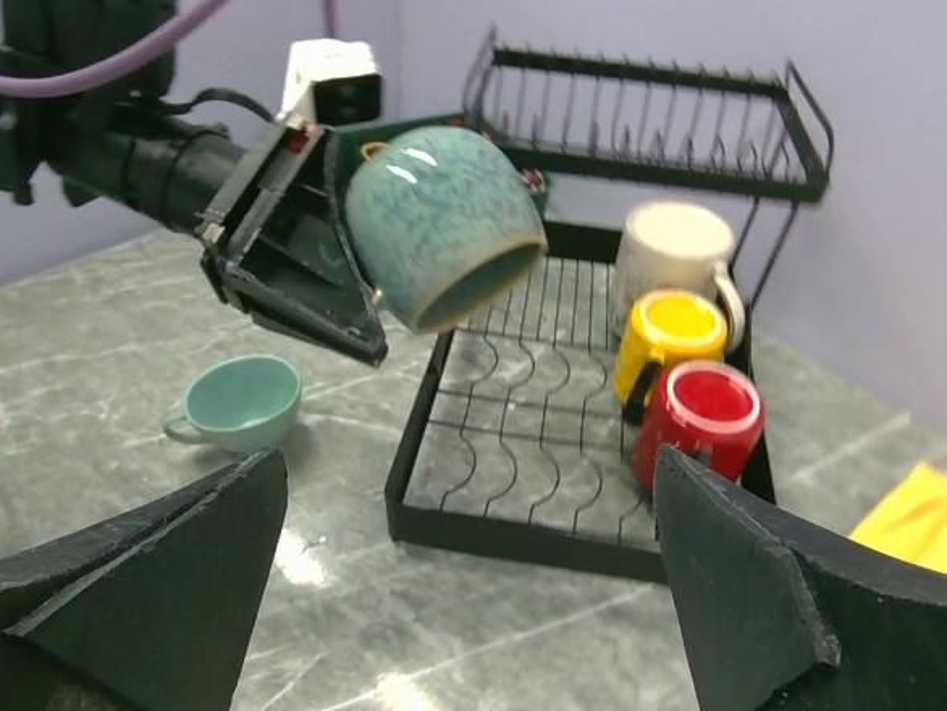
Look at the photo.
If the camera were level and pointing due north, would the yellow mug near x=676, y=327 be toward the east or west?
East.

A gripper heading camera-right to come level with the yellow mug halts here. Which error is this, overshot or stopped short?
Stopped short.

